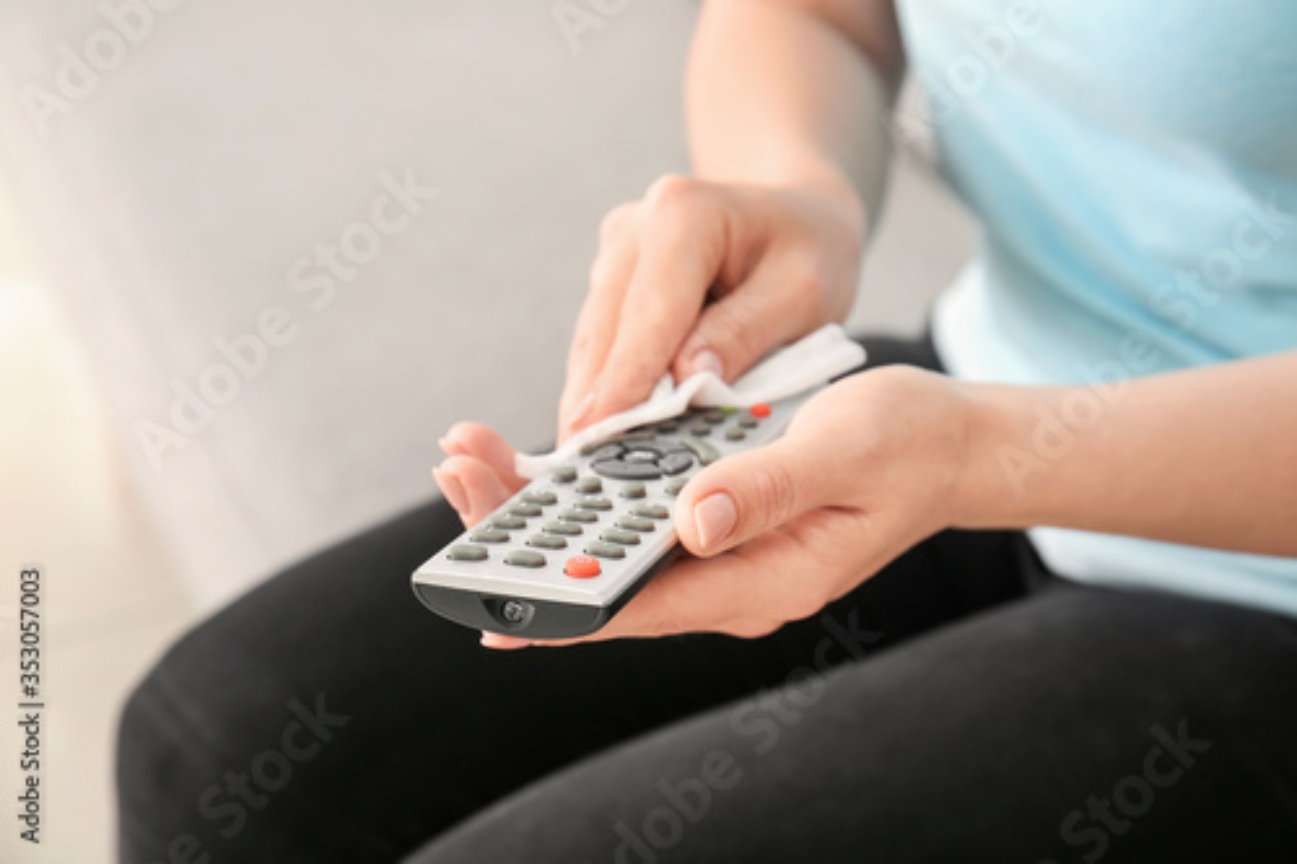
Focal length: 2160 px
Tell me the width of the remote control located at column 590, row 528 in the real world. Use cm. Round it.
4 cm.
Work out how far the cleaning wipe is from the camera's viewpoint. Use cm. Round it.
74 cm.
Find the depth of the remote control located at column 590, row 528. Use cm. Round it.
67 cm.
